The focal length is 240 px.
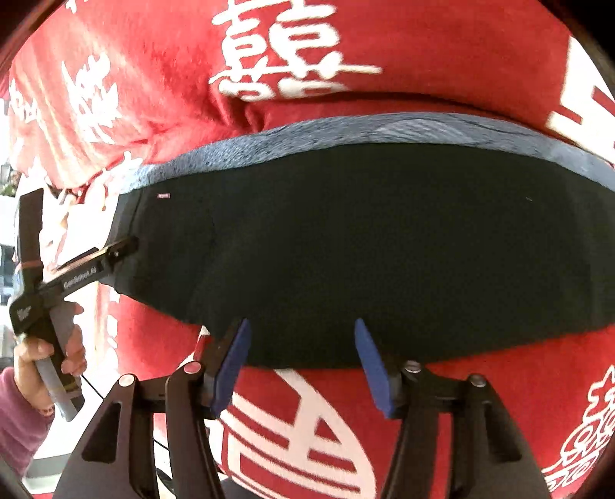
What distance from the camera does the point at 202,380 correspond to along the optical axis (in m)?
0.071

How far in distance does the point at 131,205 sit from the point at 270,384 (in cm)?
28.8

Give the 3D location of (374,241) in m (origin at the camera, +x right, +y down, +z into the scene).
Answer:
(0.049, -0.014, 0.154)

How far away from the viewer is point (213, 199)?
217mm

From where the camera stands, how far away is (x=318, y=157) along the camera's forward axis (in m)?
0.184

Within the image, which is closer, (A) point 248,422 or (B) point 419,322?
(B) point 419,322

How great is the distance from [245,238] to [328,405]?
148mm

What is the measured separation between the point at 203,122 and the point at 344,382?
327mm

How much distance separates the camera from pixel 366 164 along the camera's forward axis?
0.166 meters

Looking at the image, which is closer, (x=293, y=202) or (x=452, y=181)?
(x=452, y=181)

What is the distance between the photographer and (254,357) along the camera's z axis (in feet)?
0.566

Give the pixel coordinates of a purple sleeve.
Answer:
(23, 403)

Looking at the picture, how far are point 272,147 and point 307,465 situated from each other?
0.286 metres

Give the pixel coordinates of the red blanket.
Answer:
[423,46]

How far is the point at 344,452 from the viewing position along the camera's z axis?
135 millimetres

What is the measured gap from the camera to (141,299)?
232 millimetres

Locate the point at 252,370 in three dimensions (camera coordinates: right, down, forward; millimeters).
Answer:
(-42, 92, 181)

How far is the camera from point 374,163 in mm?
164
